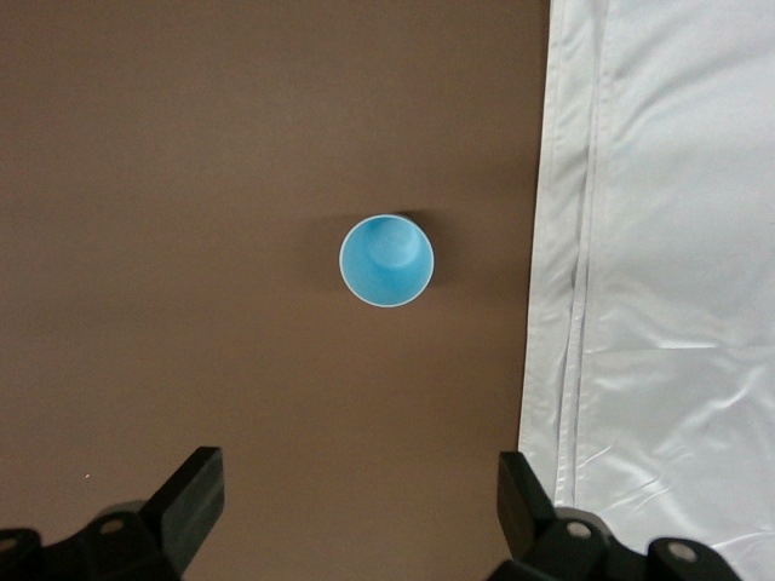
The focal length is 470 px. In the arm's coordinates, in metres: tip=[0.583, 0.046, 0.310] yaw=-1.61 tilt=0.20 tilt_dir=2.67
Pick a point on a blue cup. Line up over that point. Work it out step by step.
Blue cup: pixel (385, 260)
Going straight down, the gripper lands at: (405, 282)
Offset right in the picture ≈ -0.021 m
Offset up in the picture ≈ 0.012 m
Picture right, in the arm's axes = (cos(yaw), sin(yaw)) = (cos(-1.61), sin(-1.61)) = (-0.039, -0.999)
Picture up, in the arm's axes = (-sin(yaw), cos(yaw)) = (0.999, -0.039)
Move = offset right × picture right + offset up × picture up = -0.021 × (-0.039, -0.999) + 0.012 × (0.999, -0.039) = (0.013, 0.021) m
Goal = tip + move = (0.583, 0.046) + (0.013, 0.021) = (0.596, 0.067) m
Length of the move = √(0.013² + 0.021²) = 0.025 m
Already lined up (within 0.02 m)? 0.025 ≥ 0.02, so no
